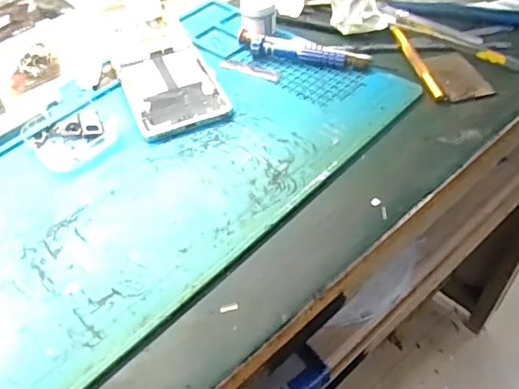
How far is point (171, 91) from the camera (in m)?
0.45
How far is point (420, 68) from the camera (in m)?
0.43
